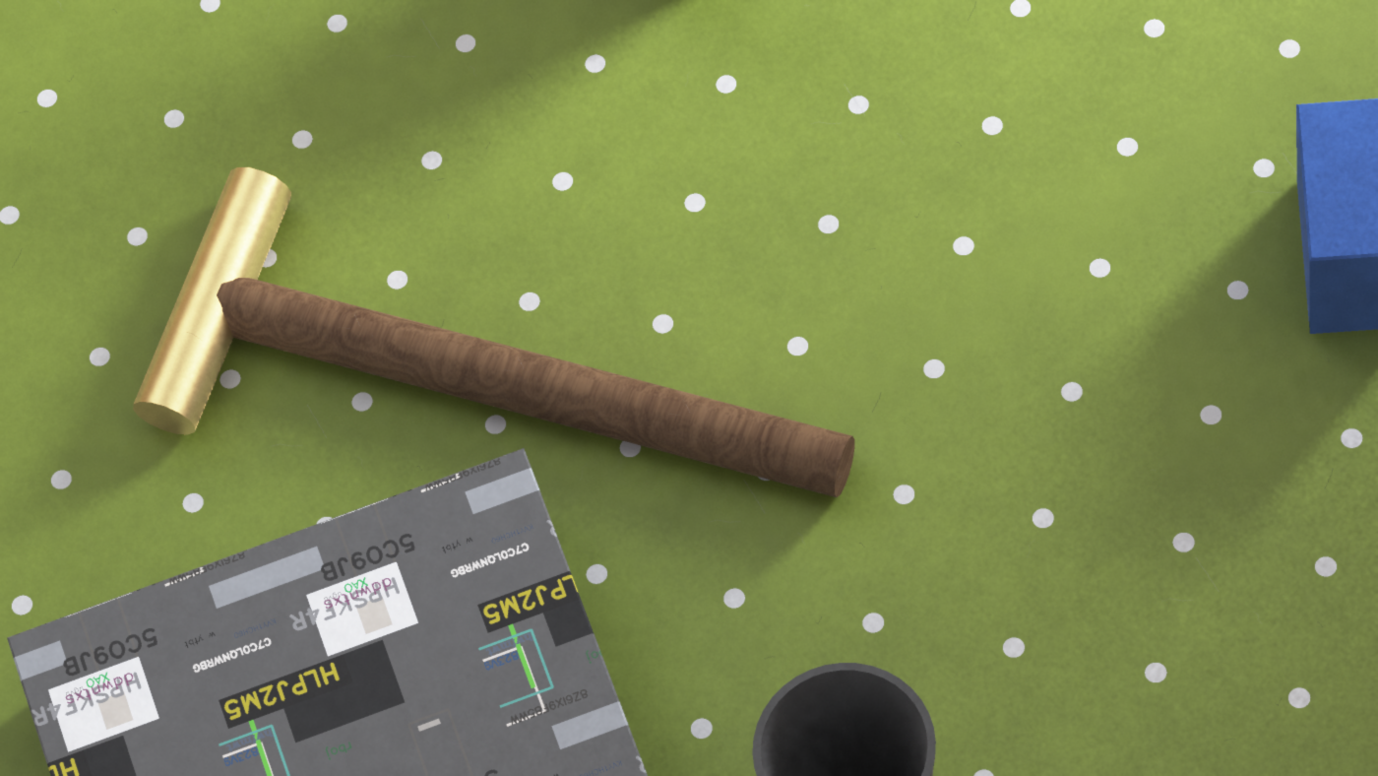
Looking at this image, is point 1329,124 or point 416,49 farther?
point 416,49

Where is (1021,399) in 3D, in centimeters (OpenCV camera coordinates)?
(13.2, 0.4, 206.6)

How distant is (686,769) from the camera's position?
6.605 feet

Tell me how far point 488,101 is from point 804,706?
0.34 metres

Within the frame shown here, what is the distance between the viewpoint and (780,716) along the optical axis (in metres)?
1.94

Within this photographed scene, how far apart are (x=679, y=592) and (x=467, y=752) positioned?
0.427ft

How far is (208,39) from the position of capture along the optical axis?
7.150 ft

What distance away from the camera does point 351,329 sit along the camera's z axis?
2.08 metres

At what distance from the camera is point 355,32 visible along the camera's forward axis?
2.17 m

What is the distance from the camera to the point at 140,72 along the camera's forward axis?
2176 millimetres

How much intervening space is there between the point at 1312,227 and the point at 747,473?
241 mm

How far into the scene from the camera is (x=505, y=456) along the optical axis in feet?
6.60

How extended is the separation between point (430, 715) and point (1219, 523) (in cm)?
31.9

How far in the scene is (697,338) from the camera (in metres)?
2.09

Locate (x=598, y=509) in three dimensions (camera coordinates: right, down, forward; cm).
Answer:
(-3.6, 4.8, 206.5)

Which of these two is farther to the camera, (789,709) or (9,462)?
(9,462)
